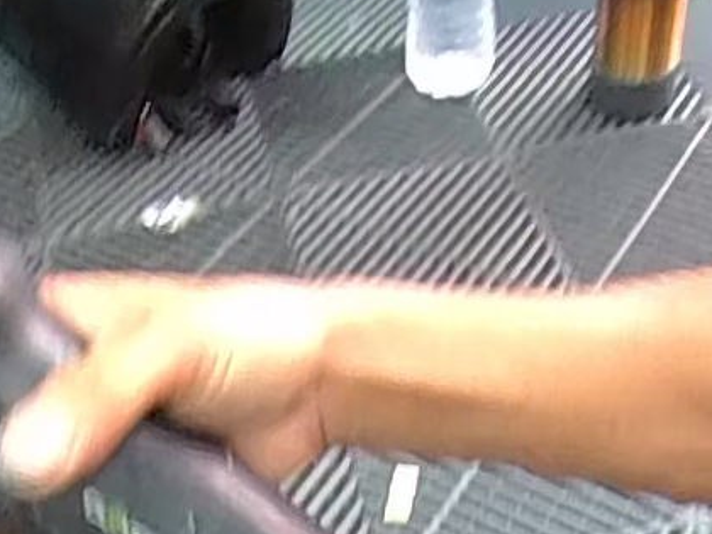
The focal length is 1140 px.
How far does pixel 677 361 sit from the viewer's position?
0.39m

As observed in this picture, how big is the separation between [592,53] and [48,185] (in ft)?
1.59

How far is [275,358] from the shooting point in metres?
0.34

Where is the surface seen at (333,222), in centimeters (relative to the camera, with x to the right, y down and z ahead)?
(-1.8, -3.5, 92.0)

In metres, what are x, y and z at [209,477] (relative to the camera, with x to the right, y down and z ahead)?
(-0.043, 0.062, 0.335)

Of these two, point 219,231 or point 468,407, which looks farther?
point 219,231

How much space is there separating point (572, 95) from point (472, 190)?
152mm

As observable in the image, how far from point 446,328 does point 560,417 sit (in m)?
0.05

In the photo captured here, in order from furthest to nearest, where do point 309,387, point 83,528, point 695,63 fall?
point 695,63
point 309,387
point 83,528

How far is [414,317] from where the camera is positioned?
1.227 feet

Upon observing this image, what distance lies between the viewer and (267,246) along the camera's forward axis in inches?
35.93

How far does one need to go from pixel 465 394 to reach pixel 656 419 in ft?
0.23

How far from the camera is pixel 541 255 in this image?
88.5cm

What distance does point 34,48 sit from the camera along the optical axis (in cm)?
97.0

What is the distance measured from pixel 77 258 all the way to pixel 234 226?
12.8 centimetres

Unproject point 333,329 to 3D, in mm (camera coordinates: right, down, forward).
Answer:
(-7, 20, 358)

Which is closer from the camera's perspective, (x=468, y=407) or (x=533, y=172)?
(x=468, y=407)

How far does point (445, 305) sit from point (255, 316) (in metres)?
0.07

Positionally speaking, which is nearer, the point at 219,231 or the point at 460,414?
the point at 460,414

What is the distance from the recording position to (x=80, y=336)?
0.34 metres

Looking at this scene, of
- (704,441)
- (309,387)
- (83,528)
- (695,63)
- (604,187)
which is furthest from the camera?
(695,63)

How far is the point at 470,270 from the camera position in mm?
881

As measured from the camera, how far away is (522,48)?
104.3 centimetres
